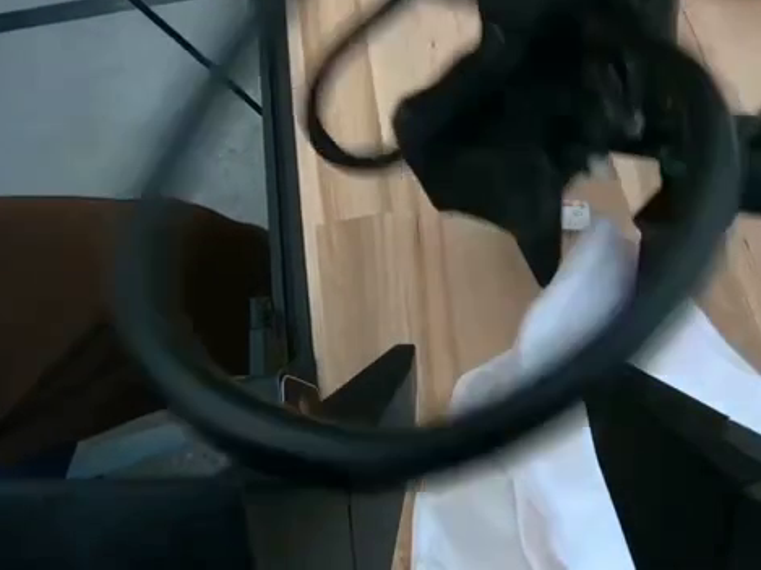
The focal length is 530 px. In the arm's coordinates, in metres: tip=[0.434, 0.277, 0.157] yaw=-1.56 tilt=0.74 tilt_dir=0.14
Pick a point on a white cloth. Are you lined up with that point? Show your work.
White cloth: pixel (520, 515)
Spot straight below the gripper: (511, 438)
Gap right in the image ≈ 0.003 m
Gap up in the image ≈ -0.034 m
Image right, in the arm's axes = (cos(yaw), sin(yaw)) = (cos(-1.56), sin(-1.56)) = (0.011, -1.000)
Image up, in the arm's axes = (-sin(yaw), cos(yaw)) = (1.000, 0.011)
Move = gap right × image right + gap up × image up = 0.003 × (0.011, -1.000) + (-0.034) × (1.000, 0.011) = (-0.034, -0.003) m
New position = tip + move = (0.434, 0.277) + (-0.034, -0.003) = (0.400, 0.274) m
Length of the move = √((-0.034)² + (-0.003)²) = 0.034 m
Lined up (within 0.02 m)? 0.034 ≥ 0.02, so no
